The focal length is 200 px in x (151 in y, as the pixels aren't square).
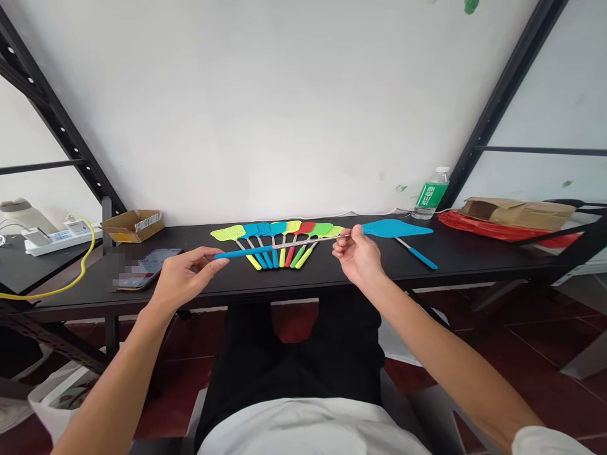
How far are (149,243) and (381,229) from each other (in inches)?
24.68

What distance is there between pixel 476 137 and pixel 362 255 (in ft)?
2.213

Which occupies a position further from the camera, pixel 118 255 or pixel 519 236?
pixel 519 236

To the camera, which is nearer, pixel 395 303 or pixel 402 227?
pixel 395 303

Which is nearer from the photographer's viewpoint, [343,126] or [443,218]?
[343,126]

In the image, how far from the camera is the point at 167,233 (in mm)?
618

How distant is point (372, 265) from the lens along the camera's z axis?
322 mm

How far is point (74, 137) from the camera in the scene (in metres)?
0.465

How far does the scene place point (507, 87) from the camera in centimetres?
56.1

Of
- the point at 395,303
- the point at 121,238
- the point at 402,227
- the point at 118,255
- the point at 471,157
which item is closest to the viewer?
the point at 395,303

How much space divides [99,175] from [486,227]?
113.0 cm

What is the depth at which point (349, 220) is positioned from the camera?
776 mm

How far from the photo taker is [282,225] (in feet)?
2.200

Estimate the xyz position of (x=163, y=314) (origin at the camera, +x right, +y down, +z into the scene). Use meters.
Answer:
(-0.186, 0.152, 0.251)

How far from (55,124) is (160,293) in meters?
0.640

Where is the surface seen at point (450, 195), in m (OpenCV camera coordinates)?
(0.527, -0.151, 0.780)

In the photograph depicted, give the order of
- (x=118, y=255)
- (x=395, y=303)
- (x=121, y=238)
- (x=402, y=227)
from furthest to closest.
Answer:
(x=121, y=238) → (x=118, y=255) → (x=402, y=227) → (x=395, y=303)

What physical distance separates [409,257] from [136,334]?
1.845ft

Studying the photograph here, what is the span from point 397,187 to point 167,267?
2.554 feet

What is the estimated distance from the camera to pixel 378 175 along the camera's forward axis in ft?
2.409

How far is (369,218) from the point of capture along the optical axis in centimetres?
78.7

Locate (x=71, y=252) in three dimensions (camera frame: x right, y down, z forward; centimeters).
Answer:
(-63.3, 9.1, 49.7)

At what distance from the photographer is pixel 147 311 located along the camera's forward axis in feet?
0.830
